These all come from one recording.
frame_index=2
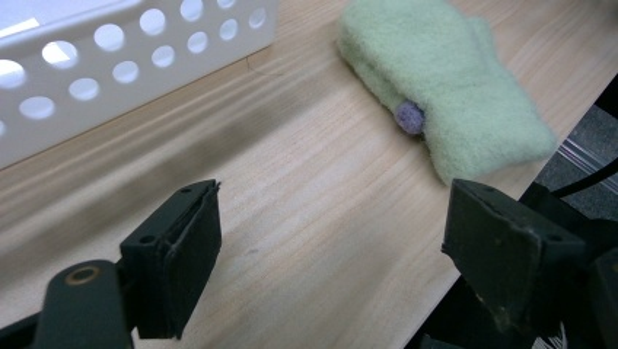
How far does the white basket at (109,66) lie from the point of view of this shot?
Around 10.8 centimeters.

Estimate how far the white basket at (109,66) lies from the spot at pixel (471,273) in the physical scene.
It comes to 13.0 centimeters.

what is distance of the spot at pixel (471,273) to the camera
Maybe 8.1 centimeters.

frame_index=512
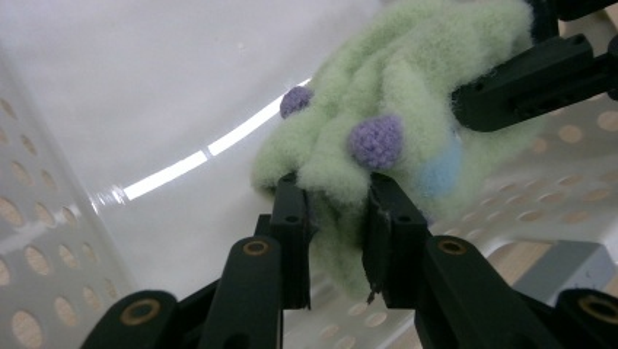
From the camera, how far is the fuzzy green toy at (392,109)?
Looks like 8.6 centimeters.

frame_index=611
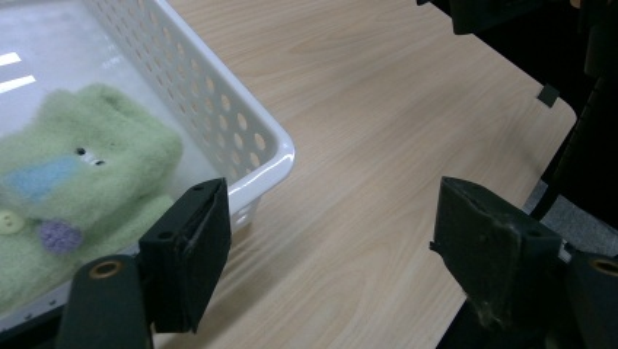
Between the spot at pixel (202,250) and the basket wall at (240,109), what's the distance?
approx 10.0 centimeters

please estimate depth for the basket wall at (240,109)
16.0 centimeters, roughly.

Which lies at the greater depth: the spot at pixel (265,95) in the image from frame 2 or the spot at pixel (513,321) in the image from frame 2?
The spot at pixel (265,95) in the image from frame 2.

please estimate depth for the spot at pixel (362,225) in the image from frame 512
It's about 8.8 centimeters away.

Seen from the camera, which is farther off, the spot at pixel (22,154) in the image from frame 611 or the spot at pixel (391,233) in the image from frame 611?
The spot at pixel (391,233) in the image from frame 611 is further away.

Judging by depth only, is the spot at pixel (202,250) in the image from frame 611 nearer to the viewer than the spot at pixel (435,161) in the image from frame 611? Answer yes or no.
Yes.

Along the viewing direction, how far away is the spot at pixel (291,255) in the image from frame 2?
Depth: 11.5 centimeters.

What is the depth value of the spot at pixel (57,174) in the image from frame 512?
That's 12.6 centimeters.

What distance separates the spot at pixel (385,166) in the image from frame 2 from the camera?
The spot at pixel (385,166) in the image from frame 2 sits about 14.0 centimeters away.

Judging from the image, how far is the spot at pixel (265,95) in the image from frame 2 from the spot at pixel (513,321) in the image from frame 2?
Approximately 12.4 centimeters.

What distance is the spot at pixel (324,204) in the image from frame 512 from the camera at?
Maybe 8.7 centimeters.

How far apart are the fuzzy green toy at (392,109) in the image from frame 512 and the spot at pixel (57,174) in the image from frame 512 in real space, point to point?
approx 13.1 centimeters

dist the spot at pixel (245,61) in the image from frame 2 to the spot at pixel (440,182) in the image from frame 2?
Roughly 10.9 centimeters.

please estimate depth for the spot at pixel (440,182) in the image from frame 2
Its depth is about 14.0 centimeters.

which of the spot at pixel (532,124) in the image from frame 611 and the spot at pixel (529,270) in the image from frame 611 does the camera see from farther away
The spot at pixel (532,124) in the image from frame 611 is deeper.

